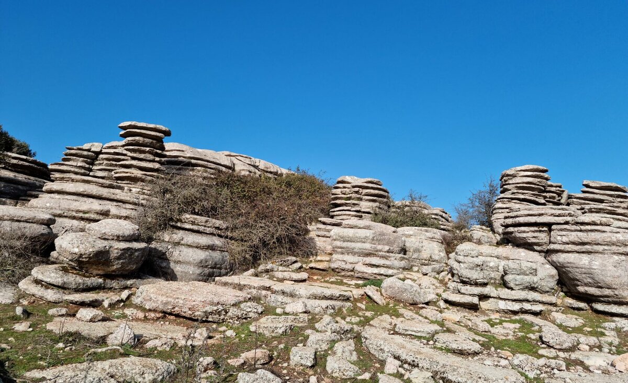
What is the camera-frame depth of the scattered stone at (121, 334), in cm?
502.0
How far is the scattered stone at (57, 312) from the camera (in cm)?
591.8
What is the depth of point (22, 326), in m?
5.207
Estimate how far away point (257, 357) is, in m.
4.824
